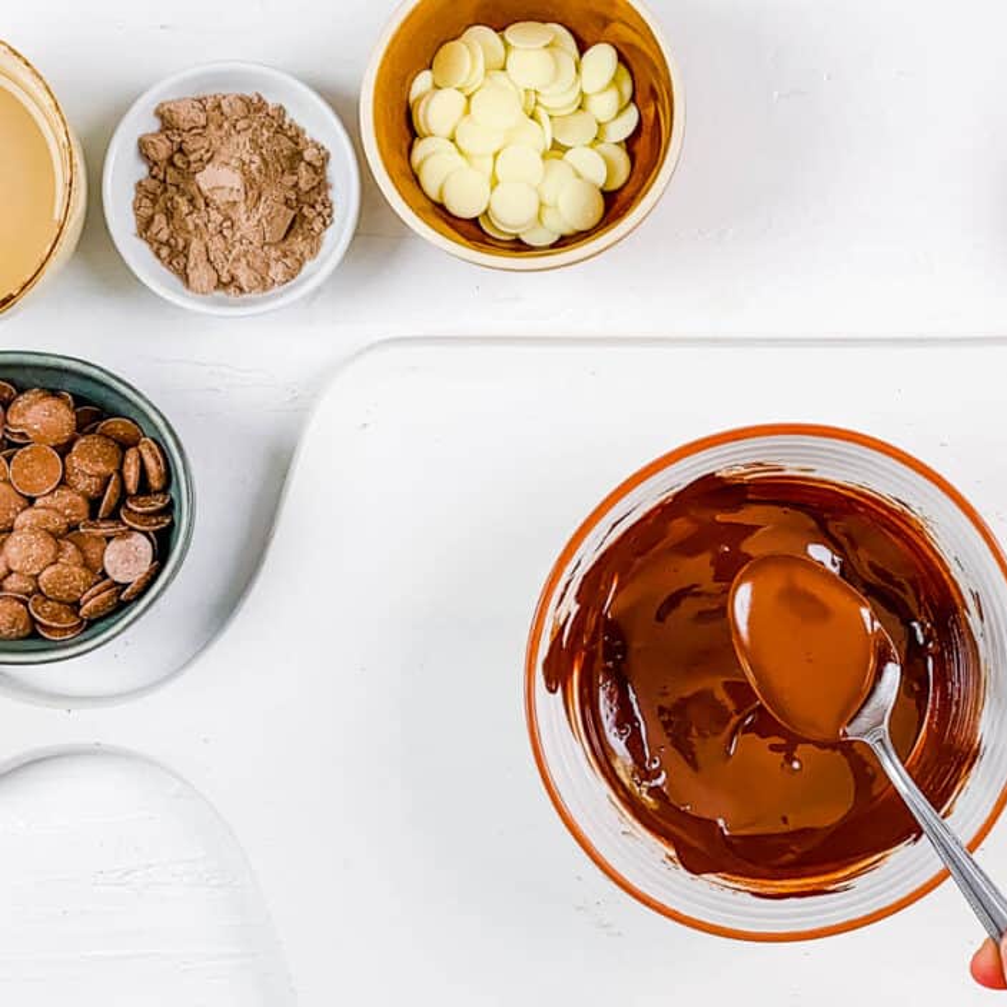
How far into the scene is the bowl of powder at pixel (x=231, y=188), counting from the camera? Tell me briefly. -> That's 71.9 cm.
Ignore everything else; how wide is the bowl of powder at pixel (x=231, y=188)? Tell me briefly. -> About 8.1 cm across.
camera to the metal spoon at pixel (x=831, y=678) distance pls
Tell me briefly. -> I'd say 65.9 cm.
What's the straight distance from the bowl of powder at pixel (x=231, y=188) over to the metal spoon at pixel (x=831, y=678)? Tell me briefly. -> roughly 24.6 cm
